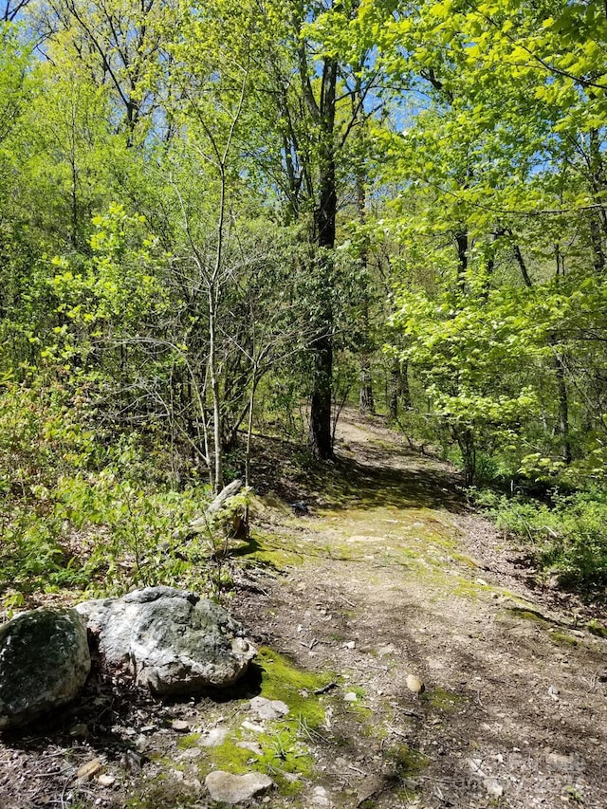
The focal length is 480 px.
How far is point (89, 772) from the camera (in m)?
1.936
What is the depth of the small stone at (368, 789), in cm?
222.9
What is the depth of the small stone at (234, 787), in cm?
201.4
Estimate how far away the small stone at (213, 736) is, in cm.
229.7
